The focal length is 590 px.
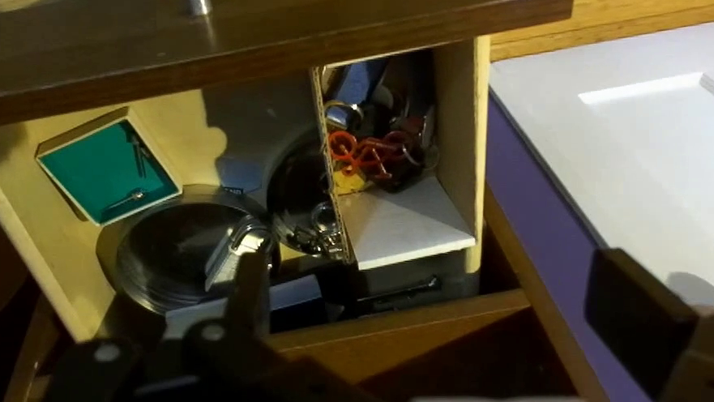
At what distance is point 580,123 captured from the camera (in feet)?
4.040

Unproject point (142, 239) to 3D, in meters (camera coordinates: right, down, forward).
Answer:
(-0.167, 0.030, 0.452)

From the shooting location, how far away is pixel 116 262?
44.9 centimetres

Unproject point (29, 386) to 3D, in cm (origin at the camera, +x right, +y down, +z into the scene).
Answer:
(-21.6, 12.3, 37.9)

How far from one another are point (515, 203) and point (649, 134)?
0.319m

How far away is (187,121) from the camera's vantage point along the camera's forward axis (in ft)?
1.319

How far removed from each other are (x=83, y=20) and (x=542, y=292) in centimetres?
32.7

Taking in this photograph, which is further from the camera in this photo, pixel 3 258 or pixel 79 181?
pixel 3 258

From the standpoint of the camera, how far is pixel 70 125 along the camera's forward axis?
38.6 centimetres

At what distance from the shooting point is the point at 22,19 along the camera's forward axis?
1.089 feet

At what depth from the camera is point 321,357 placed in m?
0.394

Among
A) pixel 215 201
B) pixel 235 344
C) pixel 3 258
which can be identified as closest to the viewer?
pixel 235 344

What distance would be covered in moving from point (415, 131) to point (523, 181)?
2.543ft

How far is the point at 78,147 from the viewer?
388mm

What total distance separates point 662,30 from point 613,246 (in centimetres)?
76.3

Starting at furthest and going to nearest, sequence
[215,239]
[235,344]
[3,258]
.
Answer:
[3,258]
[215,239]
[235,344]

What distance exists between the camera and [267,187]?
44.4 centimetres

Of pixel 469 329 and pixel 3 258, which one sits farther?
pixel 3 258

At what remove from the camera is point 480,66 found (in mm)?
325

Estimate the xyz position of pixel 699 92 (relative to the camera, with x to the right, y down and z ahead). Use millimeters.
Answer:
(697, -221, 1270)

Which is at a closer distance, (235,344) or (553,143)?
(235,344)

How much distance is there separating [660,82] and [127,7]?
1246mm

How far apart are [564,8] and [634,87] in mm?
1142
